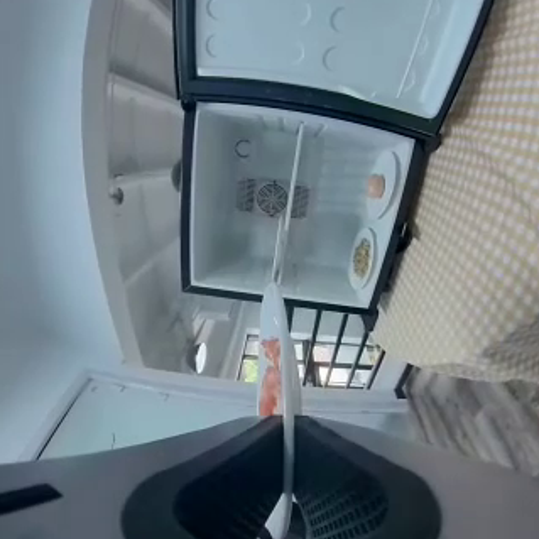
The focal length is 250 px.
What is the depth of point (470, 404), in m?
1.180
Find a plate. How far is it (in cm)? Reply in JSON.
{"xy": [367, 234], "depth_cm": 58.9}
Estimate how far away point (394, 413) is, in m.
1.818
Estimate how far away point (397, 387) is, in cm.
196.0
